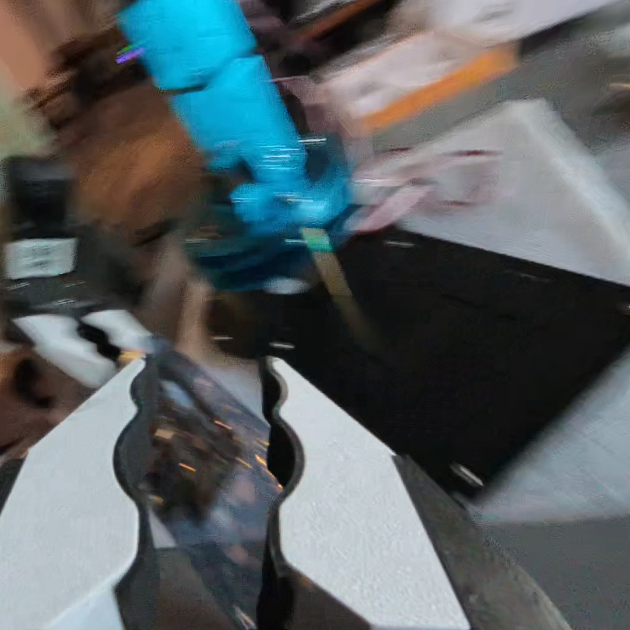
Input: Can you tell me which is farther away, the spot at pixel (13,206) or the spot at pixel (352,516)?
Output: The spot at pixel (13,206)
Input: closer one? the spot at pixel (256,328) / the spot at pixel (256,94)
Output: The spot at pixel (256,94)
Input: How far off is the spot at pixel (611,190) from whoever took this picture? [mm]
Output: 313 mm
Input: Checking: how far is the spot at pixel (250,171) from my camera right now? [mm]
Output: 294 mm
